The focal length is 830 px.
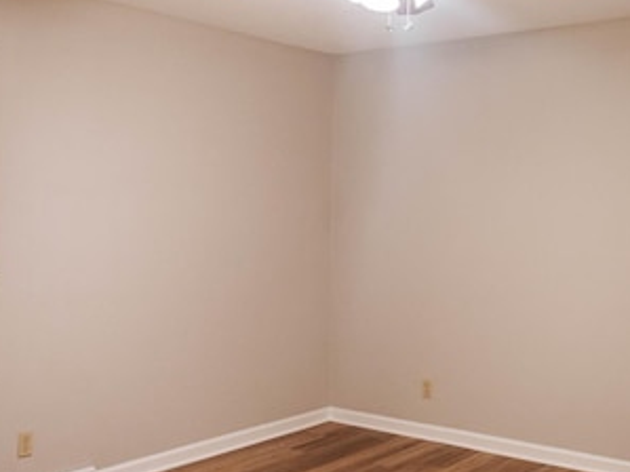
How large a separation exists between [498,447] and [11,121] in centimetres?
337

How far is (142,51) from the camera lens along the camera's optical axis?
455 cm

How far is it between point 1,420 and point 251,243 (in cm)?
189

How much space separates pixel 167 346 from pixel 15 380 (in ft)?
3.12

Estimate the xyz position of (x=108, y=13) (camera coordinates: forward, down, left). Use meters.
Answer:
(4.37, -1.19, 1.10)

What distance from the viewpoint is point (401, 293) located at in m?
5.58

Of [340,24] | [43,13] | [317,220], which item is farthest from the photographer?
[317,220]

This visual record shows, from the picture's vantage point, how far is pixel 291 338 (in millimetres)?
5629

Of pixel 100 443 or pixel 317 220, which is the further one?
pixel 317 220

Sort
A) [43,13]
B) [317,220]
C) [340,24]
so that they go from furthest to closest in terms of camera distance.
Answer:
[317,220] → [340,24] → [43,13]

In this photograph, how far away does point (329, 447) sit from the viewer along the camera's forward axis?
5.24 meters

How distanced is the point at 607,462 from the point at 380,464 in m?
1.28

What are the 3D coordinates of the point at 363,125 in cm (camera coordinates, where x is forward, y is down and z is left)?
(573, -77, -34)

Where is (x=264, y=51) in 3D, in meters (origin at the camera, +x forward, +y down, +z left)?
(5.32, -1.20, 0.33)

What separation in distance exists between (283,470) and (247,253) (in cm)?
135

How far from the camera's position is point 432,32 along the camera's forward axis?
5062 mm

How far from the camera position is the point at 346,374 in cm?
587

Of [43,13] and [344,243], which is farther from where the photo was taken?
[344,243]

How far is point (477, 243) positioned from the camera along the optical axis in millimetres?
5222

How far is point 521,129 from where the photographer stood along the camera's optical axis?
5.01 meters

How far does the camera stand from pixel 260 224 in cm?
537

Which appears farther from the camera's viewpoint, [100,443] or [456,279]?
[456,279]

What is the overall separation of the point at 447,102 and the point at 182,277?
203 centimetres
